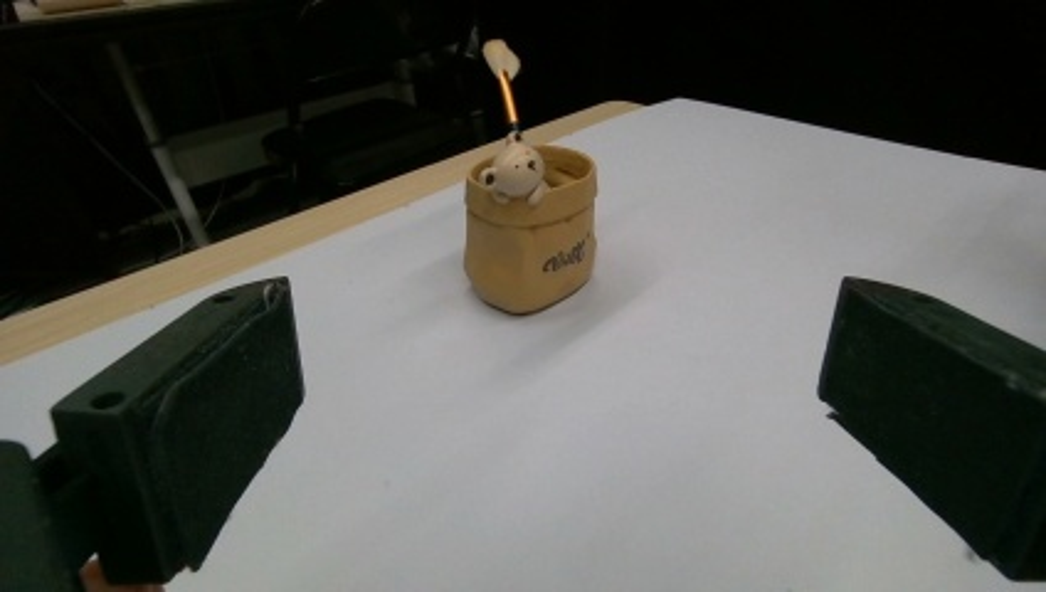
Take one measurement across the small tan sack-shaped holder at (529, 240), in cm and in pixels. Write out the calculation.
Actual size ≈ 7.5 cm
Edge pixels: (467, 229), (593, 229)
Size in the image = 593 - 467 = 126 px
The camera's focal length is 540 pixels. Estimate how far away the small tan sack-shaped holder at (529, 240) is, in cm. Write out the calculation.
Depth = focal length · actual size / size in the image = 540 · 7.5 / 126 = 32.1 cm
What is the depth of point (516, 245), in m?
0.298
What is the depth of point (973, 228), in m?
0.382
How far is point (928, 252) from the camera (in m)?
0.360
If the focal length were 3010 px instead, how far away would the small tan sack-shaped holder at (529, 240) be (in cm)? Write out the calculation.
Depth = focal length · actual size / size in the image = 3010 · 7.5 / 126 = 179.2 cm
